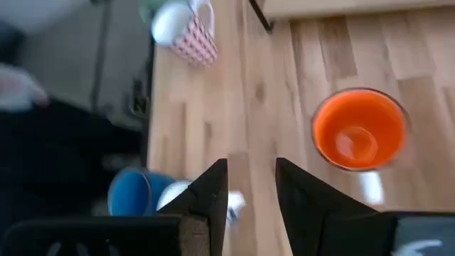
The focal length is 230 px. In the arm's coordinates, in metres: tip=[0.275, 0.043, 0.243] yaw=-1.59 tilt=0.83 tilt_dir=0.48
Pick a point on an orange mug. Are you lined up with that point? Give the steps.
Orange mug: at (359, 128)
Spot straight below the gripper: (322, 196)
Error right in the image: about 0.058 m
Error up in the image: about 0.084 m
Image right, in the arm's axes = (cos(yaw), sin(yaw)) = (cos(-1.59), sin(-1.59)) = (-0.019, -1.000)
Image up, in the arm's axes = (-sin(yaw), cos(yaw)) = (1.000, -0.019)
Move = error right * image right + error up * image up = 0.058 * (-0.019, -1.000) + 0.084 * (1.000, -0.019) = (0.083, -0.060) m
Goal = tip + move = (0.275, 0.043) + (0.083, -0.060) = (0.358, -0.017) m
Distance to move = sqrt(0.083^2 + (-0.060)^2) = 0.102 m
Lined up (within 0.02 m)? 0.102 >= 0.02, so no
